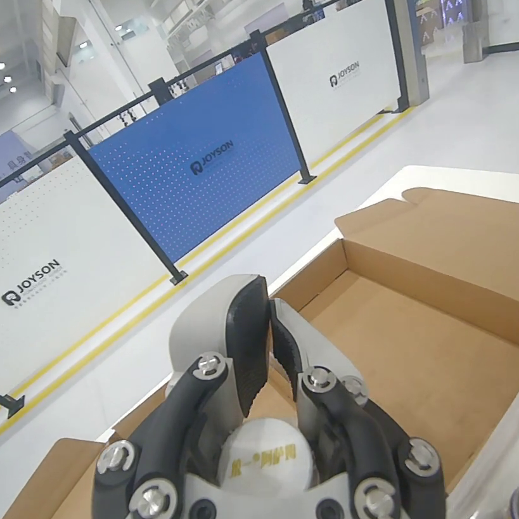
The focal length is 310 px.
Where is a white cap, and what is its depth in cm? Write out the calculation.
Location: (265, 457)
Endpoints: (220, 457), (312, 457)
Span in the image = 312 − 220 = 92 px
Physical span ≈ 2.8 cm
Distance from the camera = focal length × physical span / span in the image = 310 × 2.8 / 92 = 9.4 cm
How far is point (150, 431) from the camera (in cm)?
7.9
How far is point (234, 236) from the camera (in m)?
2.463
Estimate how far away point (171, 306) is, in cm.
213.9
